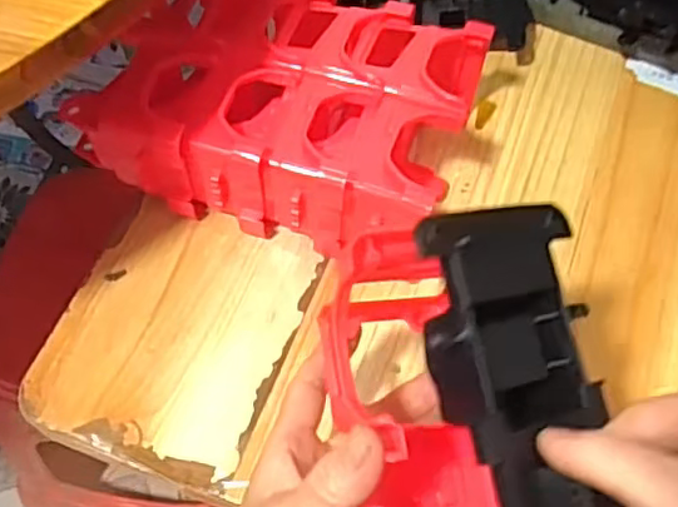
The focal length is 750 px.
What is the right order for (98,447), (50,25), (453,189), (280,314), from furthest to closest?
(453,189) > (280,314) > (98,447) > (50,25)

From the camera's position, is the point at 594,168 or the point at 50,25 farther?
the point at 594,168

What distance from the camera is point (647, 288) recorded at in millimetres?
462

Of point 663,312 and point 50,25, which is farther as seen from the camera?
point 663,312

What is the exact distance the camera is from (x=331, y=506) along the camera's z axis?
268 millimetres

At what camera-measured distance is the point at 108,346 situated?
42.8 centimetres

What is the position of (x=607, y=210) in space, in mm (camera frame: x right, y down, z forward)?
(172, -27, 492)

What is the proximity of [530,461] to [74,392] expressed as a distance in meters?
0.266

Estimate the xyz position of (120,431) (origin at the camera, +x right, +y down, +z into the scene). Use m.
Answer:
(-0.119, 0.097, 0.401)

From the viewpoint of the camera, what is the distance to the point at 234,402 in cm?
41.1

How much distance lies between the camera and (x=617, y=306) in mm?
456

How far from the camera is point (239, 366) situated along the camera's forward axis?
1.384 feet

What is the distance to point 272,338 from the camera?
0.432 meters

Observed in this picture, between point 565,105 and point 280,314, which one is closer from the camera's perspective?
point 280,314

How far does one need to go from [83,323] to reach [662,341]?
33.8 centimetres

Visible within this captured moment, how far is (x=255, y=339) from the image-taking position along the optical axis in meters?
0.430

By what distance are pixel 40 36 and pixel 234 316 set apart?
193mm

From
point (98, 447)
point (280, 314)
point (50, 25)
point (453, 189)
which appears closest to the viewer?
point (50, 25)

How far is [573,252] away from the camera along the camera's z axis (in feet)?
1.553

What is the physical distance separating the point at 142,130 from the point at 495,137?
24.1 centimetres

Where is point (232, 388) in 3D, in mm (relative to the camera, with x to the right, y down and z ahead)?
(-60, 76, 415)

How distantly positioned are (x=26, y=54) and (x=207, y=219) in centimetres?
19.1

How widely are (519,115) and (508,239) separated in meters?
0.291
